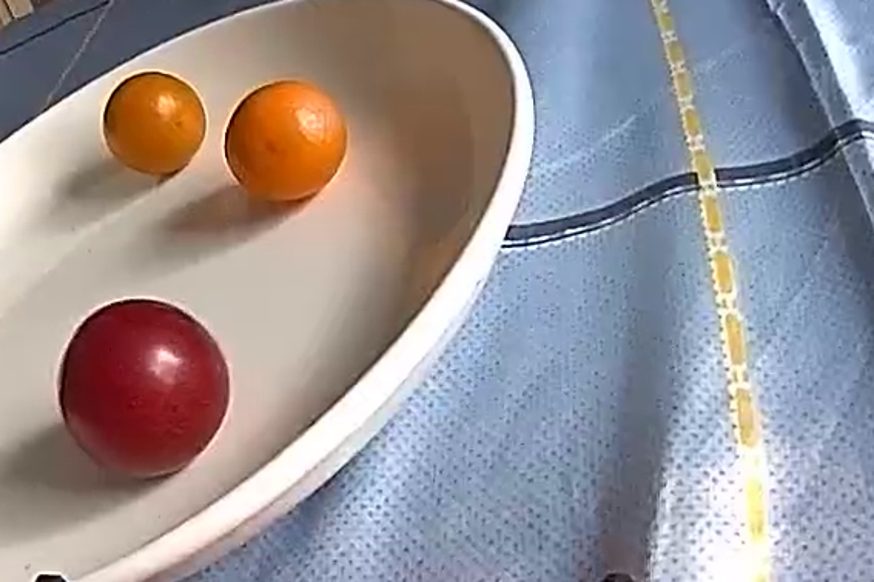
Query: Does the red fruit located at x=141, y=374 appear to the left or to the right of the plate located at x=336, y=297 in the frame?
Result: left
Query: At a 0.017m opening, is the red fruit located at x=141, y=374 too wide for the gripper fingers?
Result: yes
